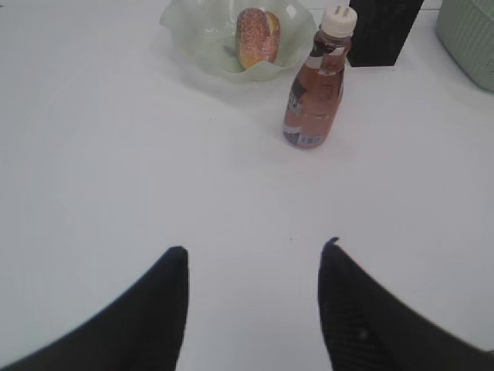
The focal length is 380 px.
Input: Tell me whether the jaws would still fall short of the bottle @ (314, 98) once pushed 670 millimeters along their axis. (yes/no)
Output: No
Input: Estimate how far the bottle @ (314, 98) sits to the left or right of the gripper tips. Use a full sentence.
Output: In the left-right direction, the bottle @ (314, 98) is displaced from the claw by 67 millimeters right.
